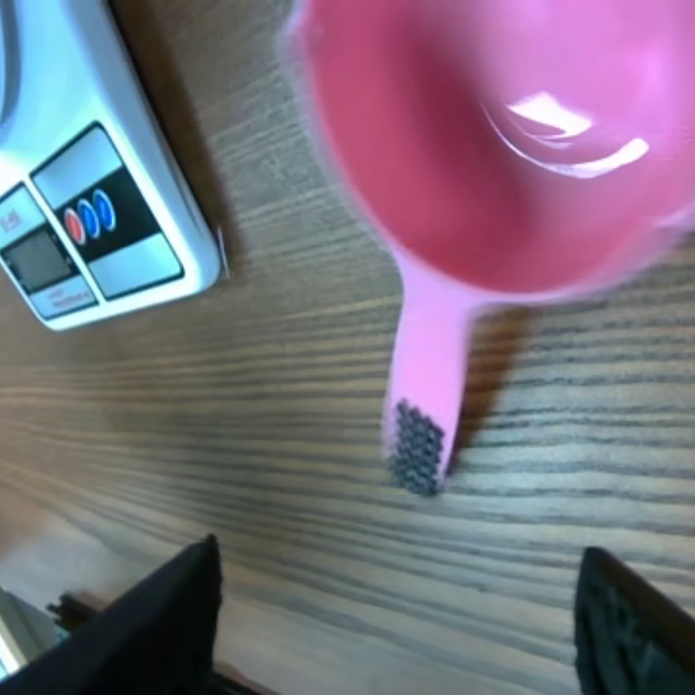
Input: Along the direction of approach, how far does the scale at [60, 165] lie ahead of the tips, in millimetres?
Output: ~155 millimetres
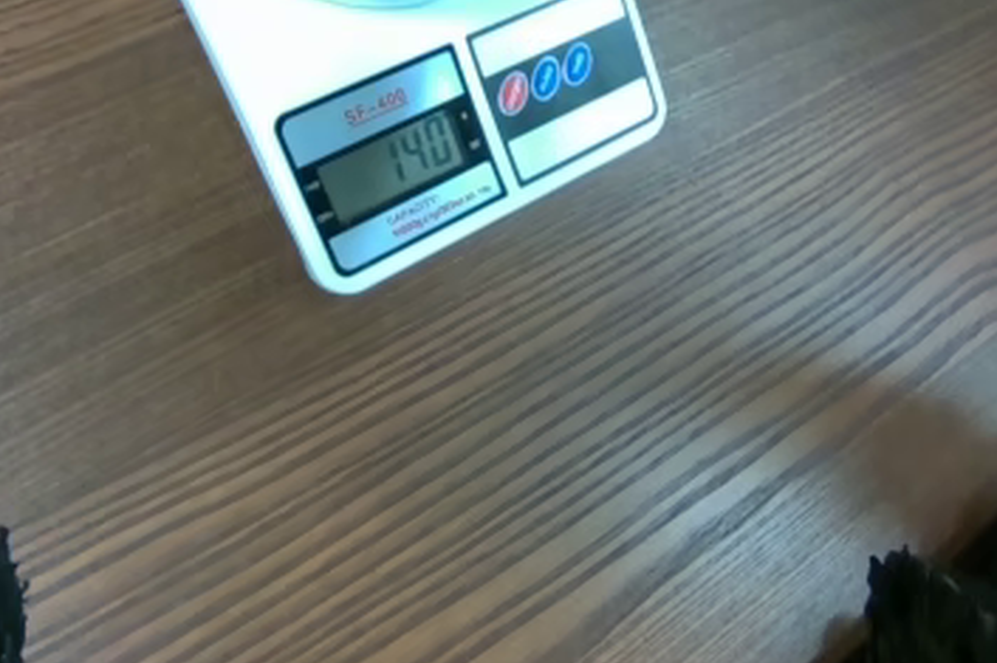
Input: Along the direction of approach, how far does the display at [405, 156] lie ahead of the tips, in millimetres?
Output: ~214 millimetres
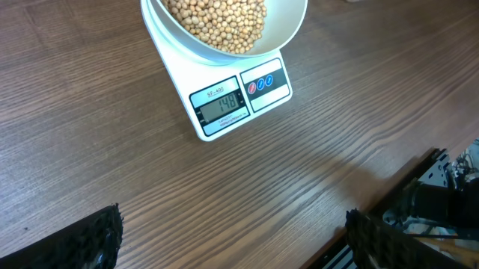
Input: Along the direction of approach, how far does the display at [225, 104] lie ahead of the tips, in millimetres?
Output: ~217 millimetres
